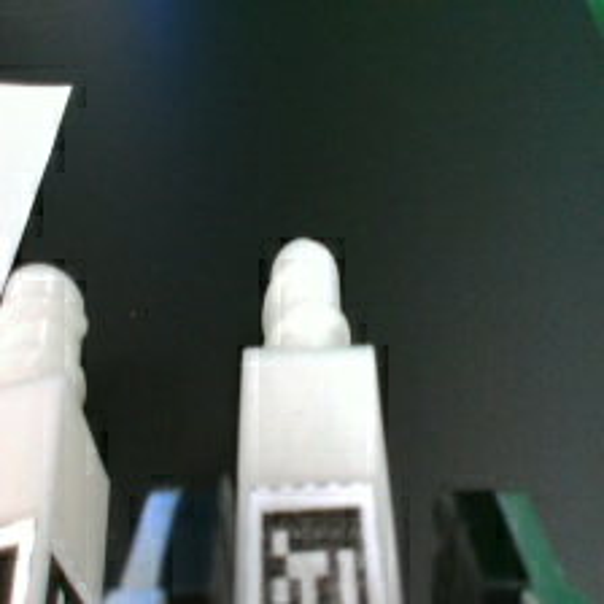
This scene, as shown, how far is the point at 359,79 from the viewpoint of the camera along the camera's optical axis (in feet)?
0.629

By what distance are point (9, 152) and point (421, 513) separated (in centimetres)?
16.8

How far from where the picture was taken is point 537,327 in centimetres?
14.1

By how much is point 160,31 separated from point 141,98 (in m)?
0.031

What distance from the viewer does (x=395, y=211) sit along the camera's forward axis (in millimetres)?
160

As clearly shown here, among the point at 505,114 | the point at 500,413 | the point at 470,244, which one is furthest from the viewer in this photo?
the point at 505,114

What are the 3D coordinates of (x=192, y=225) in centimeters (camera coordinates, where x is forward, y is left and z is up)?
(15.5, 4.1, 1.5)

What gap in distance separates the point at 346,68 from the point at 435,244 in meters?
0.069

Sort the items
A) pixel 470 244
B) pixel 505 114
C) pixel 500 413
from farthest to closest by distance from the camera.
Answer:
pixel 505 114, pixel 470 244, pixel 500 413

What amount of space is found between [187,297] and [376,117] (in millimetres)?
91

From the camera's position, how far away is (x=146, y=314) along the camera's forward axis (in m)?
0.139

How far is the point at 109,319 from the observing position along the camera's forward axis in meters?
0.138

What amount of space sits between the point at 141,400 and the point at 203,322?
0.023 meters

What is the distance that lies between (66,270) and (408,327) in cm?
11.6

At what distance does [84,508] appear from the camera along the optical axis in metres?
0.098

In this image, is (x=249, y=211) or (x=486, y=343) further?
(x=249, y=211)

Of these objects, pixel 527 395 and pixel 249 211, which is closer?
pixel 527 395

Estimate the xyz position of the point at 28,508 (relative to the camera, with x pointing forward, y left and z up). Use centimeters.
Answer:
(8.2, 5.3, -2.3)

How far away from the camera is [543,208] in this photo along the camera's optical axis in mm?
162

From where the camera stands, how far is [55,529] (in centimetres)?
8.3

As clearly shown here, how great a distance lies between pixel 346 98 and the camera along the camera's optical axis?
186 mm

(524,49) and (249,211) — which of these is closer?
(249,211)

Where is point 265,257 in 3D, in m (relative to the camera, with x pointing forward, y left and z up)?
(0.149, 0.014, 0.008)
